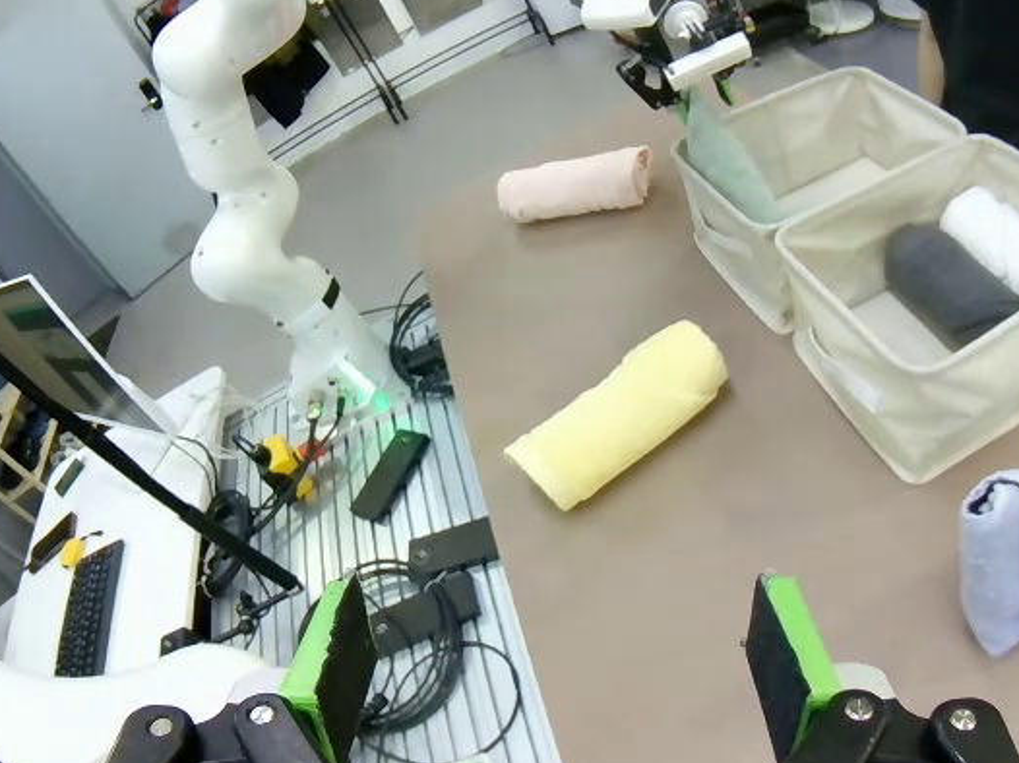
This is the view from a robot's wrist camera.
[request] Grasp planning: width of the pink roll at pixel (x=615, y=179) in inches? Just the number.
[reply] 3
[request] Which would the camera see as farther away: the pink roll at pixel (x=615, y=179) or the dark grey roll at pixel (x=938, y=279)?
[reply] pink roll
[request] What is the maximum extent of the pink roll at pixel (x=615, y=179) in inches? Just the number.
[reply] 9
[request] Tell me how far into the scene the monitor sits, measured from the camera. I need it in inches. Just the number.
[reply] 36
